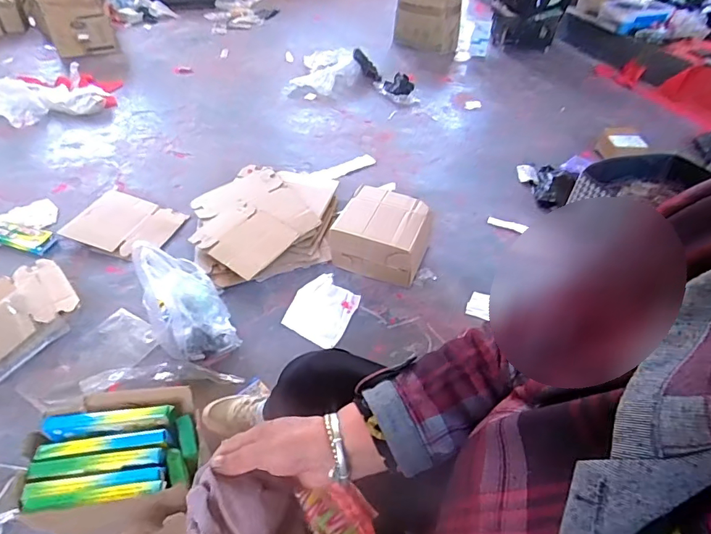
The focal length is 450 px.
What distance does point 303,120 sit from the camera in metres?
2.011

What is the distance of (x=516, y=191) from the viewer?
5.277 feet

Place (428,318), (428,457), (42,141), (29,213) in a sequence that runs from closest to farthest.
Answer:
1. (428,457)
2. (428,318)
3. (29,213)
4. (42,141)

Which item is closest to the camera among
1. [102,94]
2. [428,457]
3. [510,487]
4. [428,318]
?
[510,487]

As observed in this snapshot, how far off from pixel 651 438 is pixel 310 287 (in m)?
1.079

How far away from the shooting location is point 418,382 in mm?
418

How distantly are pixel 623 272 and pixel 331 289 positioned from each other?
843 millimetres

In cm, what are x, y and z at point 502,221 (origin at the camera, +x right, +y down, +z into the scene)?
(47.9, -14.8, 145.9)

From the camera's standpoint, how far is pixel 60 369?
1.053 m

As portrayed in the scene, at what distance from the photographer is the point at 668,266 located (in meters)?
1.236

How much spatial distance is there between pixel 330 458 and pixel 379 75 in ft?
7.387

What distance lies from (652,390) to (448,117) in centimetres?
205.0

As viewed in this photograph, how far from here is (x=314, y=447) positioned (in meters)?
0.394

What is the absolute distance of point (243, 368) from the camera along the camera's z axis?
1.057 m

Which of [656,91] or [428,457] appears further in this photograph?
[656,91]

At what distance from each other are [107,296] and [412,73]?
187.4cm

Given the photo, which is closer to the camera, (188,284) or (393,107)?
(188,284)

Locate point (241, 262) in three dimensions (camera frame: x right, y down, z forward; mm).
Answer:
(-320, -11, 1248)

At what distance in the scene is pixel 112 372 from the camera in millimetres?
1008

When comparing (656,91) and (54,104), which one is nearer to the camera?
(54,104)

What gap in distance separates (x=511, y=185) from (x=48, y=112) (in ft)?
6.670

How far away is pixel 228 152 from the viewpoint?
1762mm

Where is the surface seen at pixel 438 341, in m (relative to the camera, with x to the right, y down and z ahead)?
(0.207, 0.186, 1.115)
